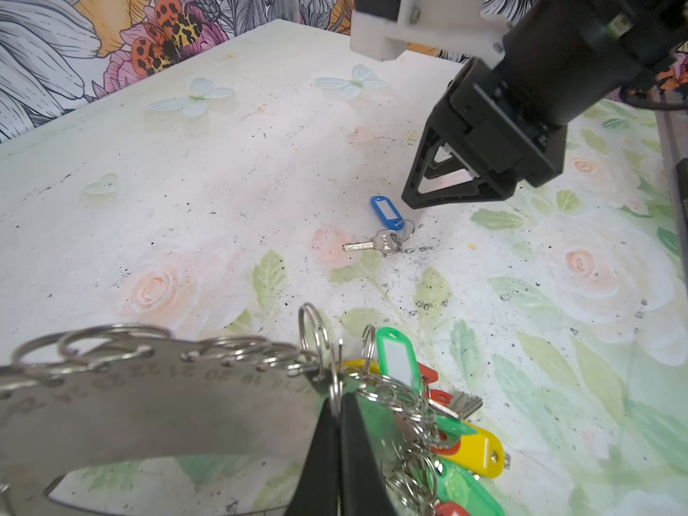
Operator: How far does the point at column 610, row 493 lie from the point of view of this shot? Report lengths in cm.
Robot: 17.2 cm
Operator: Depth order question: does the point at column 136, row 82 come after the point at column 504, row 463 going away from the camera? Reply YES or NO.
Robot: YES
Operator: What's the depth to the point at column 242, row 172? Report lengths in cm.
Robot: 32.5 cm
Operator: Which is farther out, the point at column 572, row 115 or the point at column 10, row 146?
Robot: The point at column 10, row 146
Operator: From the viewpoint of this shot, is the point at column 461, row 247 under 15 cm away? Reply YES or NO.
Robot: NO
Operator: Next, the distance between the point at column 504, row 463 and the point at column 461, row 247. Report lengths in cm.
Robot: 15.7 cm
